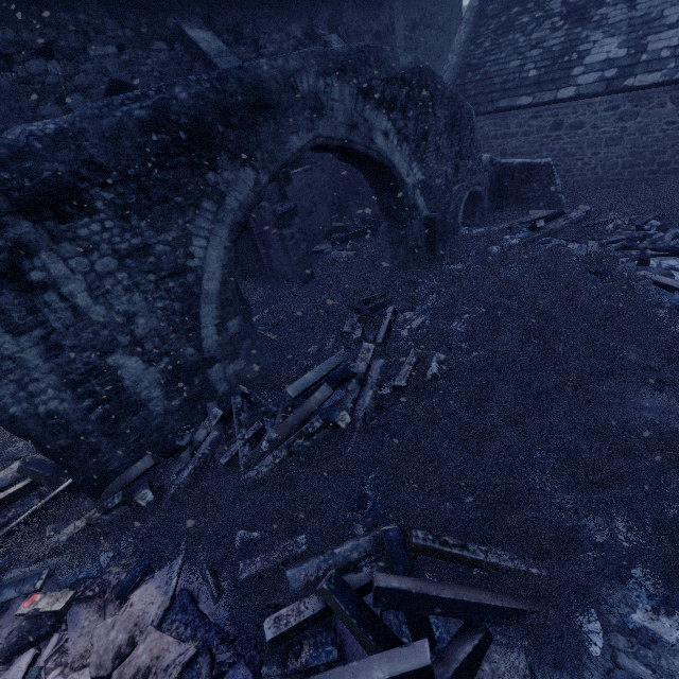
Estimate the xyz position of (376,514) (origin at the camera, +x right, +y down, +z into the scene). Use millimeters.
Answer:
(439, 2092, 4070)

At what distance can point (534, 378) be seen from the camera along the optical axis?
5188 mm

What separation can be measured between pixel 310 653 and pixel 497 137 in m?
14.5

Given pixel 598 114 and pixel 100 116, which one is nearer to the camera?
pixel 100 116

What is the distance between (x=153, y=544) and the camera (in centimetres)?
434

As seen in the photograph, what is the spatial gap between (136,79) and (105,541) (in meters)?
8.56

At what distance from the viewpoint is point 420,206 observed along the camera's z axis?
8.11 meters

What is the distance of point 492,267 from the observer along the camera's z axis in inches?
317

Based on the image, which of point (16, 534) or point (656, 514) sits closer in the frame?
point (656, 514)

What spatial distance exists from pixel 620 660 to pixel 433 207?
8258 mm

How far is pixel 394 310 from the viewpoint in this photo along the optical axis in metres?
7.18

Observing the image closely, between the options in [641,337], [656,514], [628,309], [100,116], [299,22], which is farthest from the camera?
[299,22]

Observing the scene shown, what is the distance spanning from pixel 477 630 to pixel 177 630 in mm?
2958

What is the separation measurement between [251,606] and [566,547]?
3194mm

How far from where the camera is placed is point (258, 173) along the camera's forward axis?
5.12 metres

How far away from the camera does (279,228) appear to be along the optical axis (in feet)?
29.9

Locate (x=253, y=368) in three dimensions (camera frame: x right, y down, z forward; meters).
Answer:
(-1.56, 0.53, 6.11)

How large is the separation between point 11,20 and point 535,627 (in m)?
11.0

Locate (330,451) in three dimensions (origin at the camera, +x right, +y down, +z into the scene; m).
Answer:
(-0.12, 1.46, 4.42)

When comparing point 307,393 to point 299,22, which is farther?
point 299,22

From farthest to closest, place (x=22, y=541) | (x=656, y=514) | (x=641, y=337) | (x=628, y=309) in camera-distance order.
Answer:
(x=628, y=309), (x=641, y=337), (x=22, y=541), (x=656, y=514)

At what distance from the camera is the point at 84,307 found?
4.09m

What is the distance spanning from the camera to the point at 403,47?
42.4 feet
